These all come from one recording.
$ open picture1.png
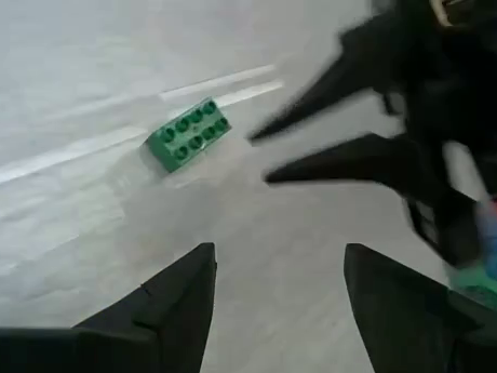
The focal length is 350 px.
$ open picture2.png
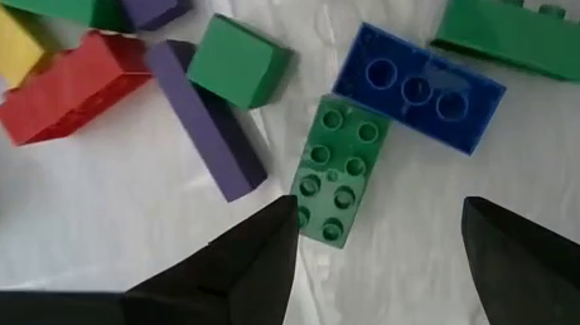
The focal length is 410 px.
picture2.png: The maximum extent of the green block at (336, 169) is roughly 63 mm.
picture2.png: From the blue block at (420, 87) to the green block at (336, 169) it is 49 mm.
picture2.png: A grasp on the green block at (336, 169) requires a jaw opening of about 31 mm.
